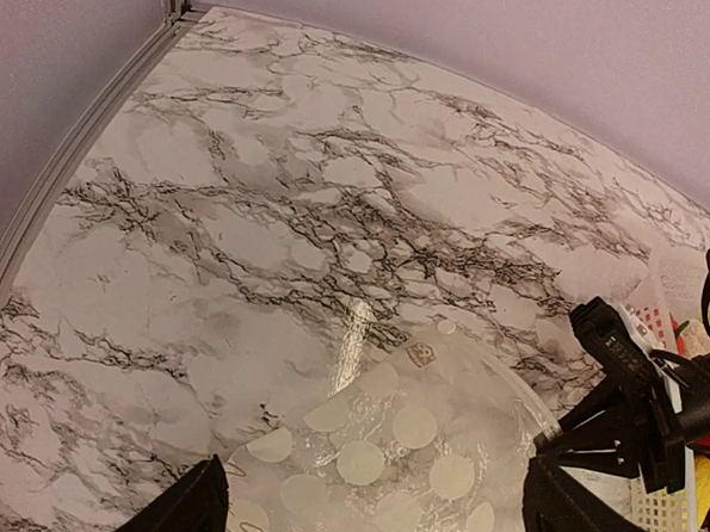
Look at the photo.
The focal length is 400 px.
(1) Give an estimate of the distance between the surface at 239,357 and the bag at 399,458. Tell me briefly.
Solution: That's roughly 14.5 centimeters.
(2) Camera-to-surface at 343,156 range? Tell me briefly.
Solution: Somewhere near 39.9 centimeters.
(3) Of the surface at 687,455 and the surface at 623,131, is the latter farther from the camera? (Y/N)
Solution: Y
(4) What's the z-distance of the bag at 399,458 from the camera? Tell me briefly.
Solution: I'd say 28.4 centimeters.
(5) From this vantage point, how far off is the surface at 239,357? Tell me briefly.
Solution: Roughly 29.2 centimeters.
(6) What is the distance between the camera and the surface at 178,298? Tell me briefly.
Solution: Close to 30.1 centimeters.
